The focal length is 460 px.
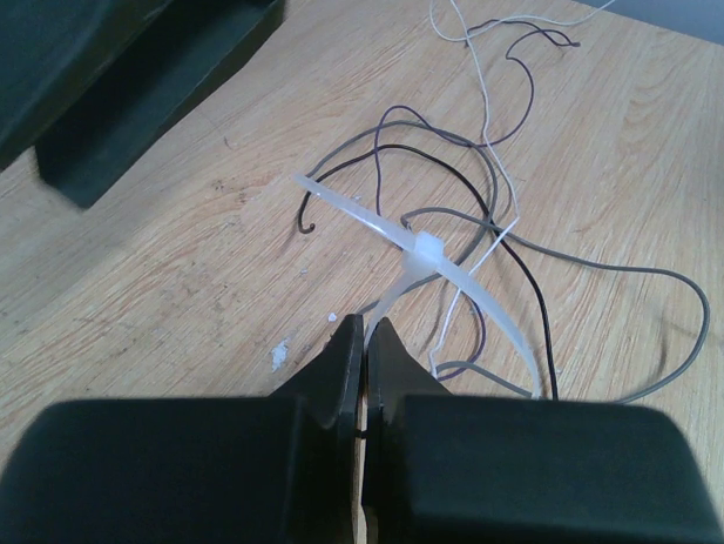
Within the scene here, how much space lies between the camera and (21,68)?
0.073 meters

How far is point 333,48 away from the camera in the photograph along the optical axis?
1.359 ft

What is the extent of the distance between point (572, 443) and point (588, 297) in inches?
10.57

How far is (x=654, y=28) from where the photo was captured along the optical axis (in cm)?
48.7

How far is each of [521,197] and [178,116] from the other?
252 millimetres

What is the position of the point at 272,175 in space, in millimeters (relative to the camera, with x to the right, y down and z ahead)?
(-61, -65, 313)

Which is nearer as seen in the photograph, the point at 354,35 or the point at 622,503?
the point at 622,503

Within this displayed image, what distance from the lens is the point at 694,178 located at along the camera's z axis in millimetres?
345

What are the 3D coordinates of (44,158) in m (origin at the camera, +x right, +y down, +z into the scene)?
(-0.076, -0.027, 0.109)

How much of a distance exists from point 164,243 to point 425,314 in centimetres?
15.8

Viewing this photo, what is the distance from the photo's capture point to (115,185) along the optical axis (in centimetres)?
29.7

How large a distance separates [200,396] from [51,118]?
0.175 meters

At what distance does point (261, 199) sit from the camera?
0.299 metres

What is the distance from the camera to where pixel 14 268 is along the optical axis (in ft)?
0.833

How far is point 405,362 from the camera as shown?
10.1 centimetres

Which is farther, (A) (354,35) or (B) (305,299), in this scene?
(A) (354,35)

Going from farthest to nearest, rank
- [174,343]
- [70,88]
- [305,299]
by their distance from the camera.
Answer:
[305,299]
[174,343]
[70,88]

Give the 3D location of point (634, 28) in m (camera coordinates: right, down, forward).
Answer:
(0.289, -0.258, 0.483)

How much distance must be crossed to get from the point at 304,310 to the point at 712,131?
1.248 feet

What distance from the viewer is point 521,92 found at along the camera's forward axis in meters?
0.395

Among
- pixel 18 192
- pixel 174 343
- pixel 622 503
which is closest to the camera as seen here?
pixel 622 503

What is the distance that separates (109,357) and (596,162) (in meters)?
0.350
